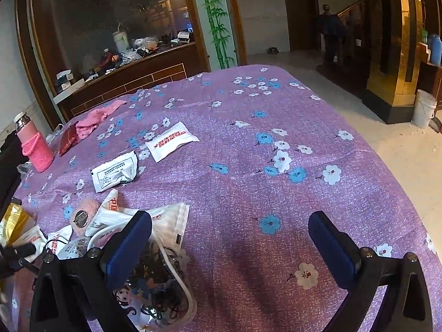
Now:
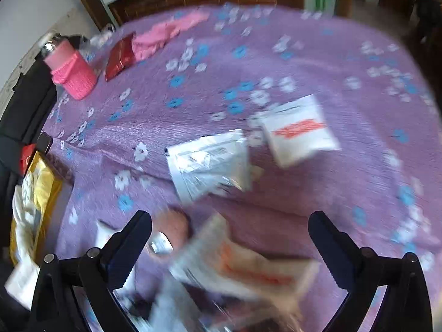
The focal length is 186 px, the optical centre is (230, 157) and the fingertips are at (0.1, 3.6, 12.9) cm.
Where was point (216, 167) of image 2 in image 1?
[119, 173]
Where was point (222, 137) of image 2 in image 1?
[122, 158]
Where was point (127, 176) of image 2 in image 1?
[69, 195]
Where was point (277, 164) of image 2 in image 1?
[154, 161]
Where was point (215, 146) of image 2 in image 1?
[118, 163]
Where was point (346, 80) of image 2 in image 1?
[212, 104]
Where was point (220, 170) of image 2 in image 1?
[120, 174]
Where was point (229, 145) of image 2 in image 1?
[126, 160]
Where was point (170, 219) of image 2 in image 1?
[88, 202]
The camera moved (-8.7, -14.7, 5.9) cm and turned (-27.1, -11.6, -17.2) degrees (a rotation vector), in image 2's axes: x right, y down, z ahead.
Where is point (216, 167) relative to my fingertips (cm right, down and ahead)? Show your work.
In image 1: (119, 173)
Lens distortion: significant, but it mostly cancels in the depth
With the camera's turn undone = (119, 173) rotated by (27.1, 11.6, 17.2) degrees = (170, 55)
Parallax in y = 55 - 167 = -112 px
Pixels from centre = 55 - 157 = -102 px
Depth = (focal length × move down - pixels from centre × move ahead) / parallax = (186 × (-14.7) - (-102) × 5.9) / (-112) = (-2734.2 - (-601.8)) / (-112) = -2132.4 / (-112) = 19.0 cm
Right of the camera = (x - centre x) × depth / focal length = (216 - 230) × 19.0 / 186 = -1.4 cm
Down from the camera = (y - centre y) × depth / focal length = (167 - 157) × 19.0 / 186 = 1.0 cm
From the fingertips = (right, down, depth) - fingertips = (-1.4, 1.0, 19.0) - (0.1, 3.6, 12.9) = (-1.5, -2.6, 6.1) cm
Between the fingers? no
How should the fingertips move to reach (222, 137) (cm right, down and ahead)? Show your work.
In image 1: (122, 158)
Lens distortion: significant, but it mostly cancels in the depth
With the camera's turn undone = (122, 158) rotated by (27.1, 11.6, 17.2) degrees = (174, 38)
Parallax in y = 38 - 137 = -99 px
Pixels from centre = 38 - 157 = -119 px
Depth = (focal length × move down - pixels from centre × move ahead) / parallax = (186 × (-14.7) - (-119) × 5.9) / (-99) = (-2734.2 - (-702.1)) / (-99) = -2032.1 / (-99) = 20.5 cm
Right of the camera = (x - centre x) × depth / focal length = (222 - 230) × 20.5 / 186 = -0.9 cm
Down from the camera = (y - centre y) × depth / focal length = (137 - 157) × 20.5 / 186 = -2.2 cm
From the fingertips = (right, down, depth) - fingertips = (-0.9, -2.2, 20.5) - (0.1, 3.6, 12.9) = (-1.0, -5.8, 7.6) cm
Between the fingers? no
